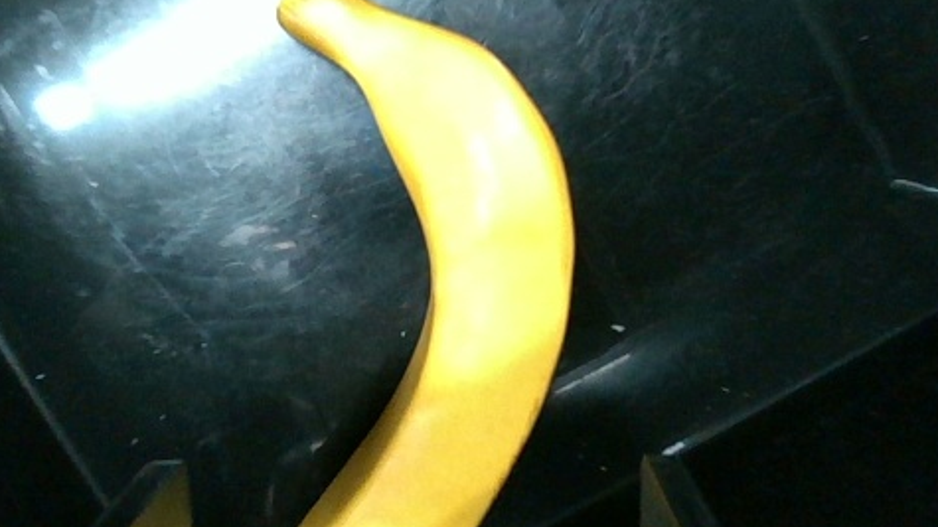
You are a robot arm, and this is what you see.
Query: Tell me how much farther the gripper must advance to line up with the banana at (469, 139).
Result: Measured along the approach axis, the fingertips are short of the banana at (469, 139) by 2.2 cm.
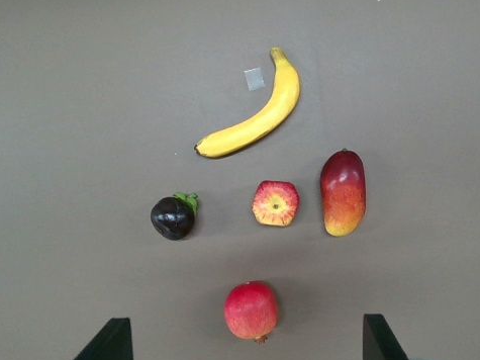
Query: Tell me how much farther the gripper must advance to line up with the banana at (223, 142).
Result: Measured along the approach axis, the fingertips are short of the banana at (223, 142) by 40.1 cm.
